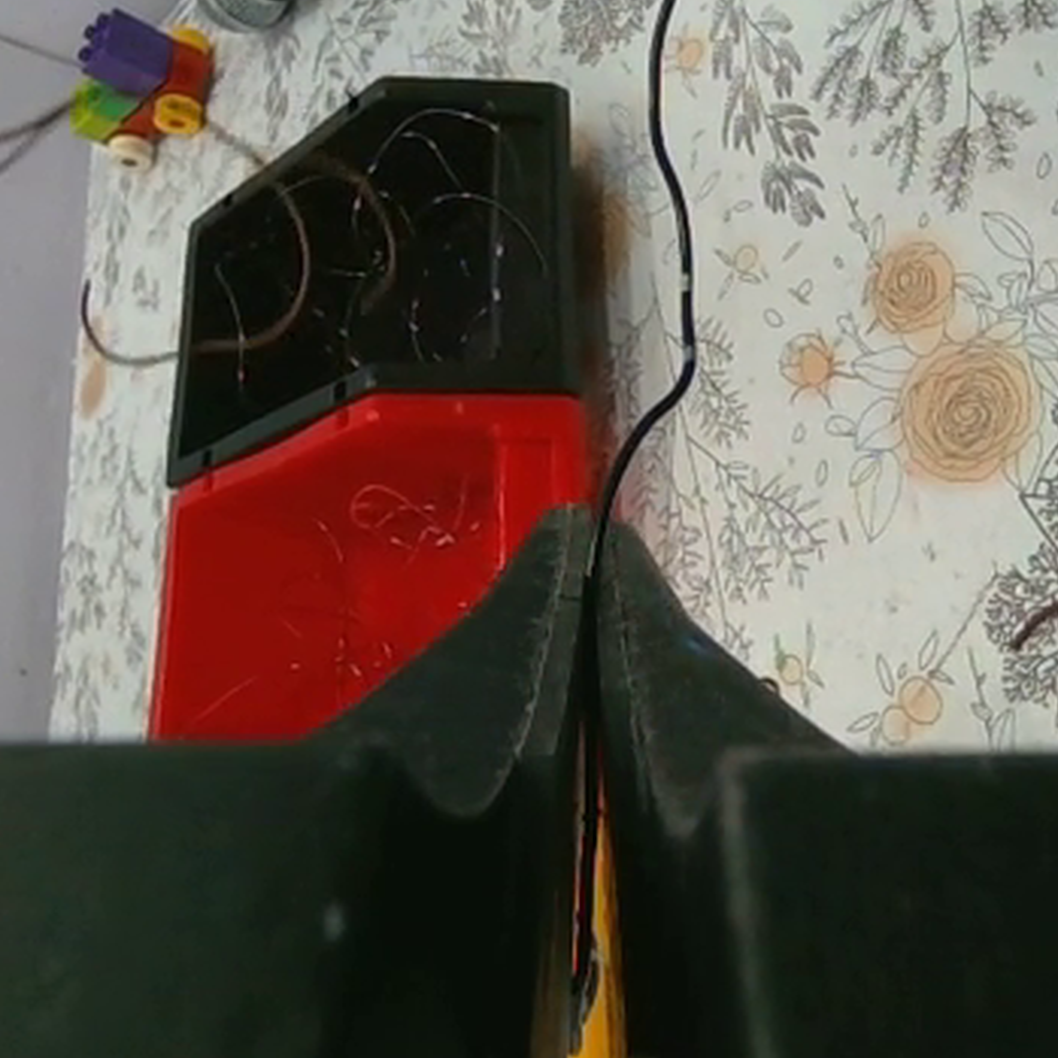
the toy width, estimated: 0.070 m
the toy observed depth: 0.709 m
